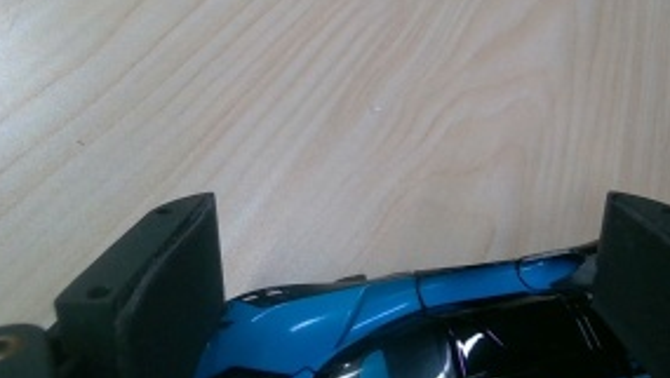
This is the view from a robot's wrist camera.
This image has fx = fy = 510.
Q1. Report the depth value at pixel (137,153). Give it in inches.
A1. About 5.7 in.

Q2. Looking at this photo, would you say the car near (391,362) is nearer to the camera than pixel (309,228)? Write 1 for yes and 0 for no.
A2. 1

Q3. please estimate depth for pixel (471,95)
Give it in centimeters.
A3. I'd say 17.1 cm.

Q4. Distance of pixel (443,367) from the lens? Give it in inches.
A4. Somewhere near 3.3 in.

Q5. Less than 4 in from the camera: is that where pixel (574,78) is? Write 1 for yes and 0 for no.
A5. 0

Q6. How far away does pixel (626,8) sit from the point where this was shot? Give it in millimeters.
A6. It's roughly 209 mm from the lens.

